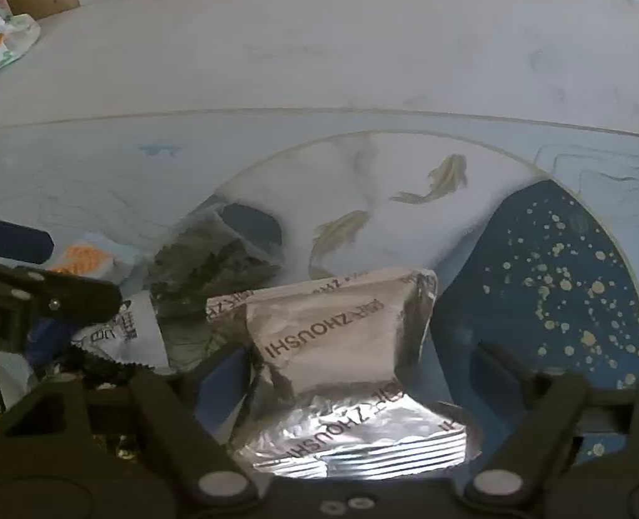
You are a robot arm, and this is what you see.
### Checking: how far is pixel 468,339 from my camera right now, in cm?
Looks like 19.0 centimetres.

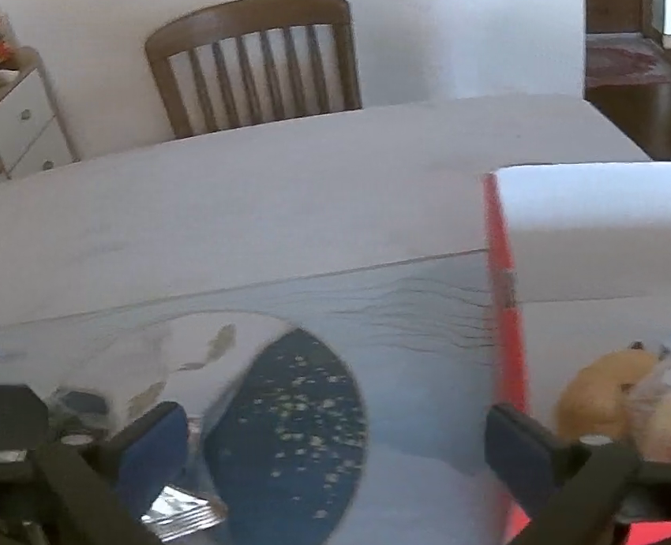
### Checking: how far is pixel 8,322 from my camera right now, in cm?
Looks like 49.0 centimetres.

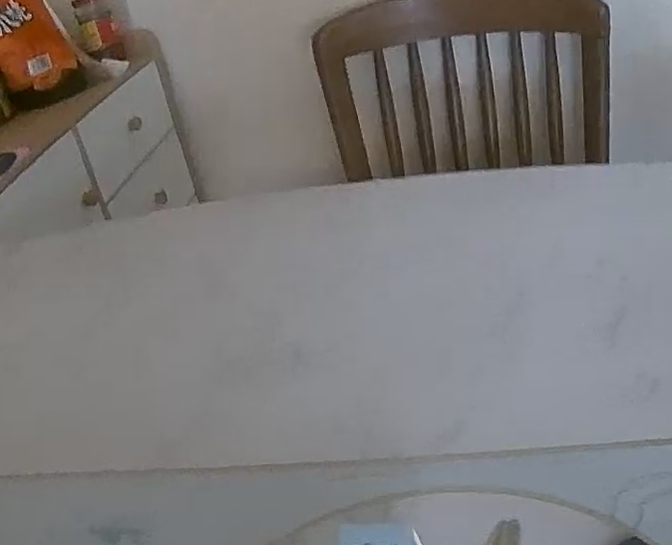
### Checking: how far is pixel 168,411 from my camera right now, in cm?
Looks like 43.3 centimetres.

